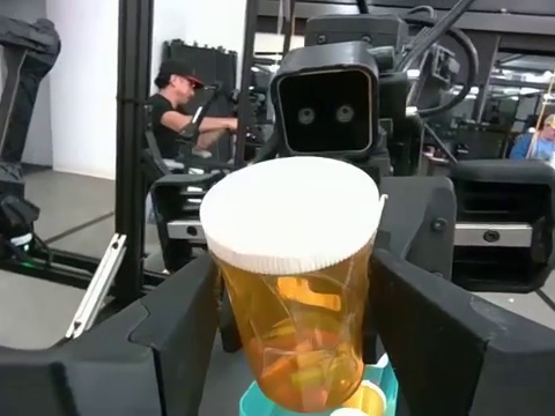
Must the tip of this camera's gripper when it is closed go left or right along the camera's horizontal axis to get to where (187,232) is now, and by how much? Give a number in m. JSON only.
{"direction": "left", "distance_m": 0.054}

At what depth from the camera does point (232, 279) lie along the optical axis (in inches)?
3.36

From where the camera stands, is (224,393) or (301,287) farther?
(224,393)

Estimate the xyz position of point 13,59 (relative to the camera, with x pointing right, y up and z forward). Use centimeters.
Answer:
(-39.7, 22.4, 55.0)

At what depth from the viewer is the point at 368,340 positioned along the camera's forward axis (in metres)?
0.102

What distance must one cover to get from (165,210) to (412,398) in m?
0.150

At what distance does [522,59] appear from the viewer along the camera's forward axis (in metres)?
3.614

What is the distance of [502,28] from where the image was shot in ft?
11.678

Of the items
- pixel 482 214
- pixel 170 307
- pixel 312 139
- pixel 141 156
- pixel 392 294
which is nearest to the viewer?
pixel 170 307

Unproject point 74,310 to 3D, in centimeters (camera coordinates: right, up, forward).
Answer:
(-29.7, -15.0, 54.0)

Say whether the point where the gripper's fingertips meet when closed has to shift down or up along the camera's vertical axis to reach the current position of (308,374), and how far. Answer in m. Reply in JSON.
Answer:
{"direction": "down", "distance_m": 0.025}

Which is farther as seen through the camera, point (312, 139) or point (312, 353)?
point (312, 139)

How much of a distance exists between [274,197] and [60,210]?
3733mm

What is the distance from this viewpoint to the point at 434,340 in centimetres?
7.4

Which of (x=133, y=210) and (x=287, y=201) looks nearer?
(x=287, y=201)

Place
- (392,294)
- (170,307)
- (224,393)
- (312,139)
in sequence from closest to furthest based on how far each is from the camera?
(170,307)
(392,294)
(312,139)
(224,393)

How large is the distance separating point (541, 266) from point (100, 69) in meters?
4.434

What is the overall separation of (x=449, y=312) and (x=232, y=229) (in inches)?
1.84

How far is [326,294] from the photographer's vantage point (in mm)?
83

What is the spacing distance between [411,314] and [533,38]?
4492 millimetres

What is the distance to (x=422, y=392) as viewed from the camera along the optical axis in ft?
0.261

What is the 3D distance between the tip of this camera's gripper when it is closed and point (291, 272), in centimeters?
3.2

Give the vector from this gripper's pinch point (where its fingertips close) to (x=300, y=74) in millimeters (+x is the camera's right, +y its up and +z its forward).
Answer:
(3, 78, 60)

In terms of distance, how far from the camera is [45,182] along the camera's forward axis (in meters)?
4.063

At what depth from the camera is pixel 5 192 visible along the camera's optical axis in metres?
0.533

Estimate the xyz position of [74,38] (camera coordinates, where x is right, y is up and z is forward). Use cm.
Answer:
(-208.0, 173.6, 377.4)

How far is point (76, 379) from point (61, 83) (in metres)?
4.688
